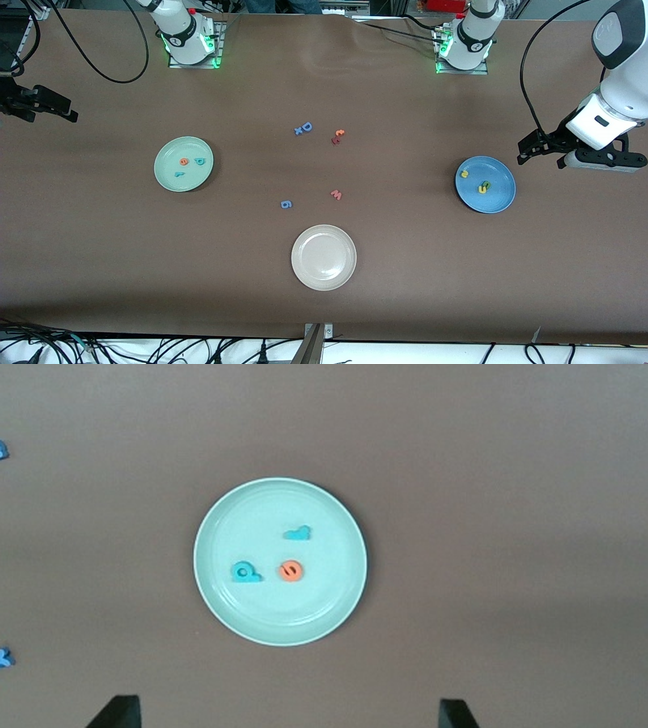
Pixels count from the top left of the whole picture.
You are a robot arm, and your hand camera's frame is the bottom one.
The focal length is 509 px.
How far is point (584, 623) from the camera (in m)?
0.588
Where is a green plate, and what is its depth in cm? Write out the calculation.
Position in the image: (326, 592)
Edges: (198, 534), (363, 589)
Size in pixels = √((363 - 198)² + (589 - 534)²) = 174 px
Actual size ≈ 19.9 cm
Distance = focal length · actual size / size in pixels = 509 · 19.9 / 174 = 58.2 cm
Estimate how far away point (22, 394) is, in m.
0.587
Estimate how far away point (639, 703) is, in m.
0.602
